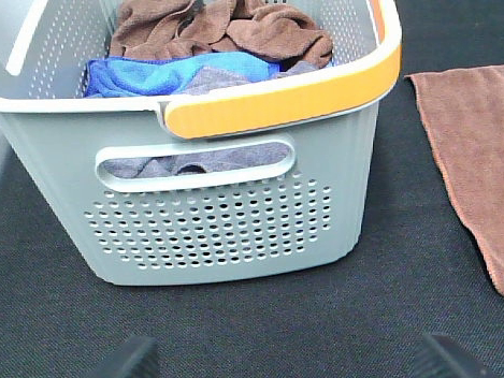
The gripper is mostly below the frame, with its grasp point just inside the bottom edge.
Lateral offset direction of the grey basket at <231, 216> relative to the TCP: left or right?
Left
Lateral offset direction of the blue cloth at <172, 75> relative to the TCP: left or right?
Left
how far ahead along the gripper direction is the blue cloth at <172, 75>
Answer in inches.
15.6 in
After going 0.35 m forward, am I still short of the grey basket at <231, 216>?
No
